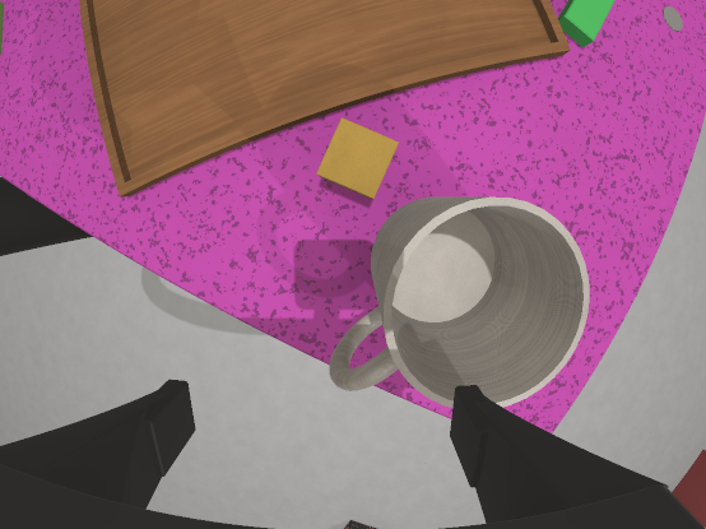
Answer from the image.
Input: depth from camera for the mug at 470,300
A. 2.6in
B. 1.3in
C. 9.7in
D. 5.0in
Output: C.
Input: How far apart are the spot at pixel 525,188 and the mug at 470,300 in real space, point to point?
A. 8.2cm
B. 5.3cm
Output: A.
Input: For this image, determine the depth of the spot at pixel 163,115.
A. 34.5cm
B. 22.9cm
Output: B.
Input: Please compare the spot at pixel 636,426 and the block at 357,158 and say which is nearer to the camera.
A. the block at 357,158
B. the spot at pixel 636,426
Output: A.
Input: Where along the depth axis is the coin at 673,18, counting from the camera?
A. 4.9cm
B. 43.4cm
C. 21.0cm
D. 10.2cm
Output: C.
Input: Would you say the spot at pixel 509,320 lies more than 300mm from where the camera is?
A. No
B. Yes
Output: A.
